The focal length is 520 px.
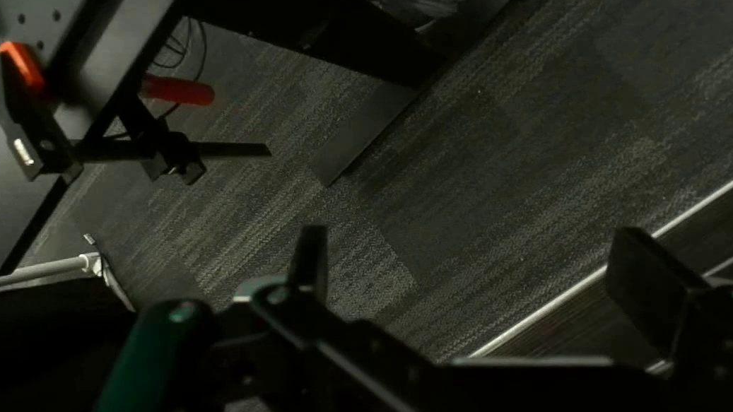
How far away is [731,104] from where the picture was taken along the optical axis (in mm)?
982

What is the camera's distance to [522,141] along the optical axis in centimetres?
113.8

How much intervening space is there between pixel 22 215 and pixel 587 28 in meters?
1.039

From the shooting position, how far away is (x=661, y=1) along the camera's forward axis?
3.309ft

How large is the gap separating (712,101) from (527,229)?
1.409 feet

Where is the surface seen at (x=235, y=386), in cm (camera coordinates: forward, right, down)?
(11.4, -2.9, 4.0)

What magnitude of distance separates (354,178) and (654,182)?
66.8 cm

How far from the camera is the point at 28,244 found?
454mm

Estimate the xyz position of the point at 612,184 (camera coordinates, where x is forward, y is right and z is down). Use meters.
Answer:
(1.081, 0.516, -0.046)

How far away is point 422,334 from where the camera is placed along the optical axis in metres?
1.288

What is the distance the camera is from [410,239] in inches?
49.83

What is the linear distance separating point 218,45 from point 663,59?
1.092 meters

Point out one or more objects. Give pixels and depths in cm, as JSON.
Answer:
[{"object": "orange clamp", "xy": [24, 68], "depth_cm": 37.0}]

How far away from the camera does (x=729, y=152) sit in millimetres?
993

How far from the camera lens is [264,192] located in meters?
1.411

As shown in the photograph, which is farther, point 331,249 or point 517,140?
point 331,249

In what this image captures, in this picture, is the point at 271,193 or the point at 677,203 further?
the point at 271,193

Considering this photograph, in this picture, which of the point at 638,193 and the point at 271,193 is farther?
the point at 271,193
